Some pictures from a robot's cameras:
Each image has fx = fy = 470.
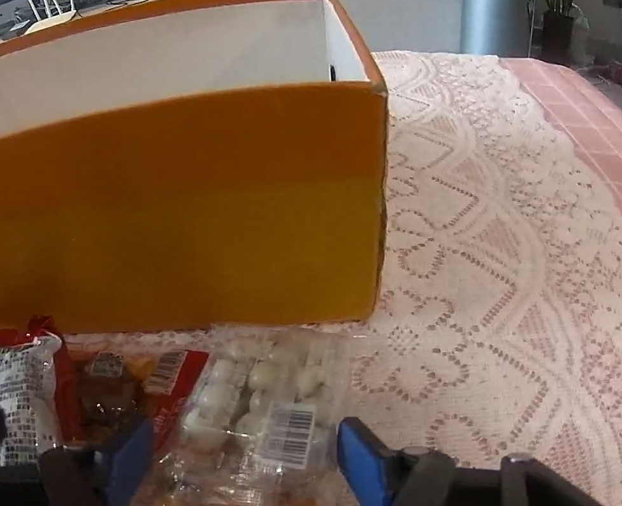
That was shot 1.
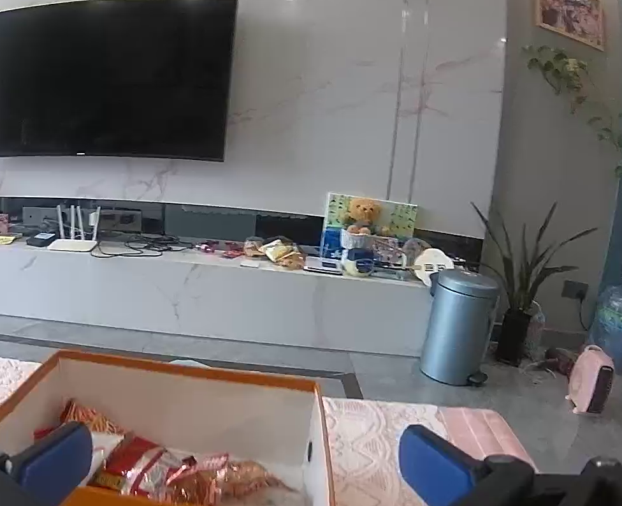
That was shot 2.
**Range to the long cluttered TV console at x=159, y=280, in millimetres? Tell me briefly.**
1754 millimetres.

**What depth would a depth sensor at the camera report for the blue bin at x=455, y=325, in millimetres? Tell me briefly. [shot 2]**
It's 1670 millimetres away.

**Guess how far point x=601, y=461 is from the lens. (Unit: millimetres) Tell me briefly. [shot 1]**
It's about 161 millimetres away.

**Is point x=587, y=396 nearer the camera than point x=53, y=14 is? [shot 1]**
Yes

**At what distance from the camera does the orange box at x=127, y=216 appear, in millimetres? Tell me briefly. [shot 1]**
Somewhere near 172 millimetres.

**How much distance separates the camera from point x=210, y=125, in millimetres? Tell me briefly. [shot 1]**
151 millimetres, roughly.

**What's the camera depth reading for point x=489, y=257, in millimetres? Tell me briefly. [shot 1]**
Point x=489, y=257 sits about 252 millimetres away.

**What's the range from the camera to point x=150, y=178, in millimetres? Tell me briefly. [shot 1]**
Maybe 162 millimetres.

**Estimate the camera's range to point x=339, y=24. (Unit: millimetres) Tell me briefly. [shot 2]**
About 1828 millimetres from the camera.

